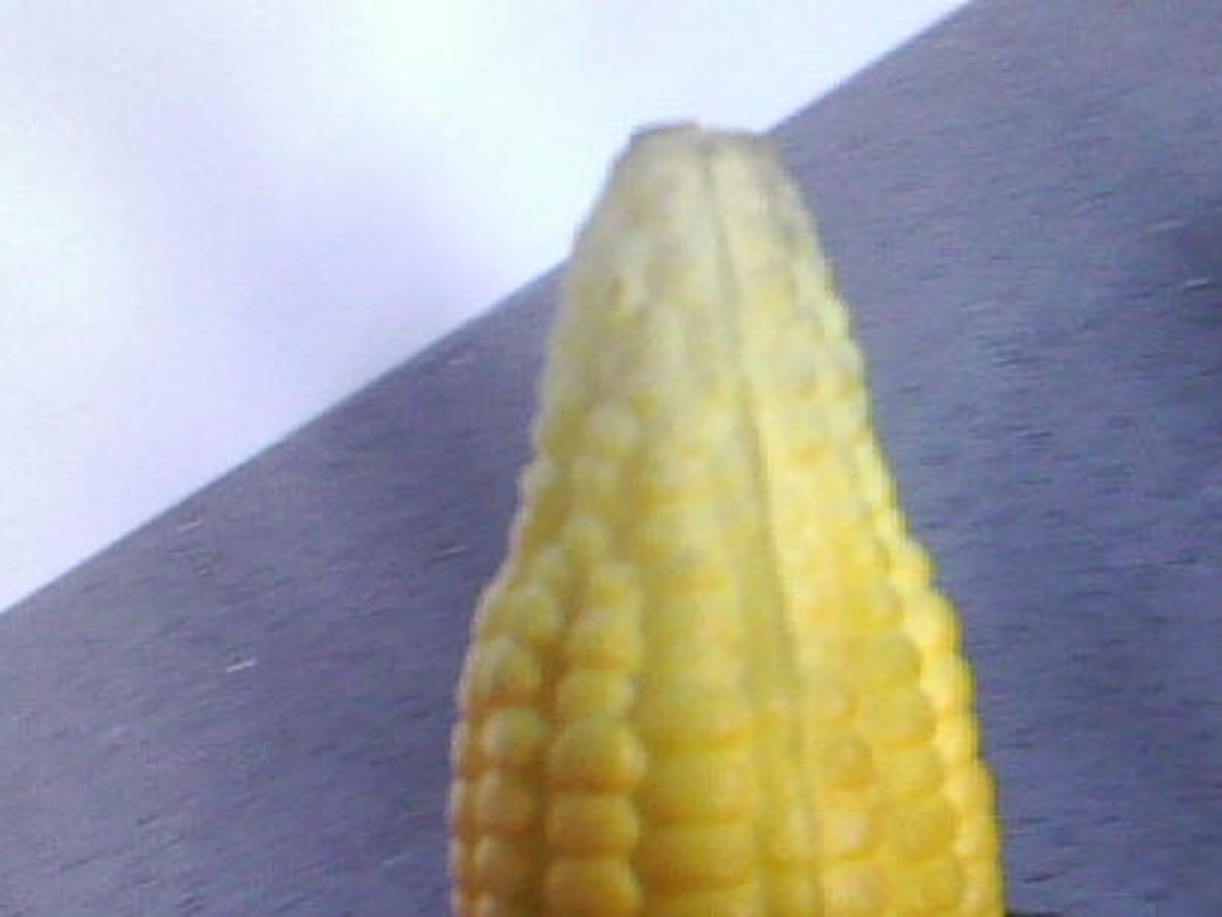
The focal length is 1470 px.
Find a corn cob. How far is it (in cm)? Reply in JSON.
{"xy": [727, 879], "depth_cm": 9.5}
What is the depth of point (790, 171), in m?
0.546
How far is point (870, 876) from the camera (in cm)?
9.8
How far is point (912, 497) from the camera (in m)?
0.481
